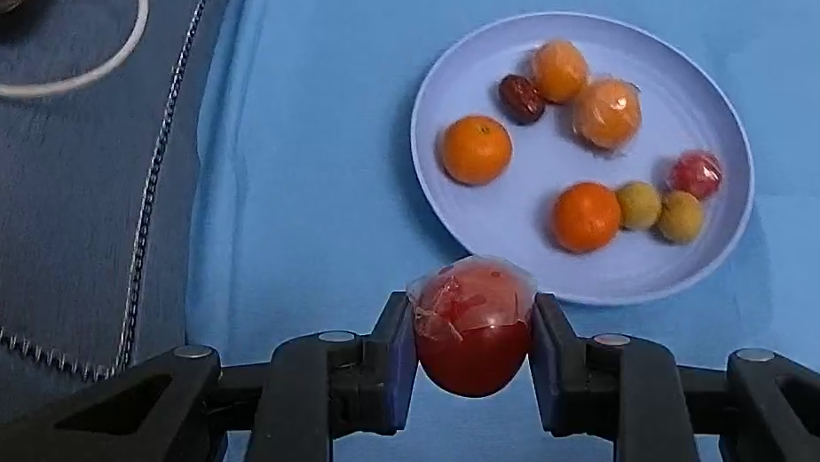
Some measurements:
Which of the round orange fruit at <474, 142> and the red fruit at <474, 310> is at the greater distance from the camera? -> the round orange fruit
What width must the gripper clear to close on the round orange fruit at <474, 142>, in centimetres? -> about 3.9 centimetres
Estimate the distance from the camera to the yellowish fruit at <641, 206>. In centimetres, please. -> about 35.3 centimetres
